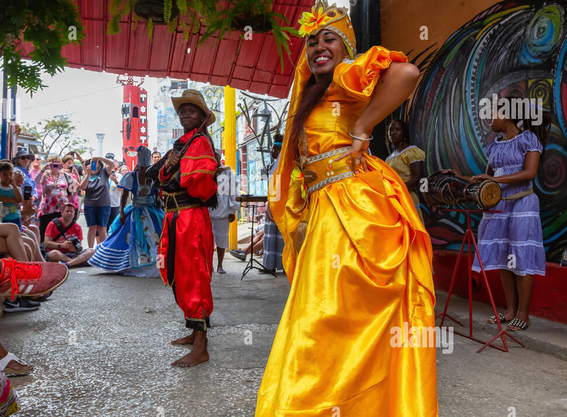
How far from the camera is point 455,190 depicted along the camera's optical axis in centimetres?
353

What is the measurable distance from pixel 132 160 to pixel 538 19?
3196 cm

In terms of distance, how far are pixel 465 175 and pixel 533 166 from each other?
1.28 metres

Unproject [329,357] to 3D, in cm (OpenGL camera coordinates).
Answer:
(17, -57, -175)

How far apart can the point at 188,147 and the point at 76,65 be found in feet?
19.6

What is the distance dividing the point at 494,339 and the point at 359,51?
4292 mm

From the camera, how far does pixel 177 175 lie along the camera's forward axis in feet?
11.4

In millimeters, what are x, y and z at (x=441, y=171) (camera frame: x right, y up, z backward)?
(1257, 291, -3746)

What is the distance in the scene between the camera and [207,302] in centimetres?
334

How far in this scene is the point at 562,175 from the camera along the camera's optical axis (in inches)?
157

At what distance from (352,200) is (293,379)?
2.58ft

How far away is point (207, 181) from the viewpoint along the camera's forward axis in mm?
3404

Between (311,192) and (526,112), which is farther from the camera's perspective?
(526,112)

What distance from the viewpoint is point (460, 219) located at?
16.7ft

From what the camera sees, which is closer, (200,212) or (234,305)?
(200,212)

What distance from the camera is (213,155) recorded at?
352 cm

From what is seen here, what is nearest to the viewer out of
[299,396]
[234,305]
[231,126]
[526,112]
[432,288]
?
[299,396]

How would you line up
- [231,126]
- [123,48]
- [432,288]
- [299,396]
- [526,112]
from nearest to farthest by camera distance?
[299,396] < [432,288] < [526,112] < [123,48] < [231,126]

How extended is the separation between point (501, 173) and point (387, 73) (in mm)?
2424

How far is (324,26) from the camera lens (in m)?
2.24

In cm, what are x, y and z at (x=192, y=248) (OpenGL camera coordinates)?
(-68, -30, -336)

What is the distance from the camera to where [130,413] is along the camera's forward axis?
2.28 m
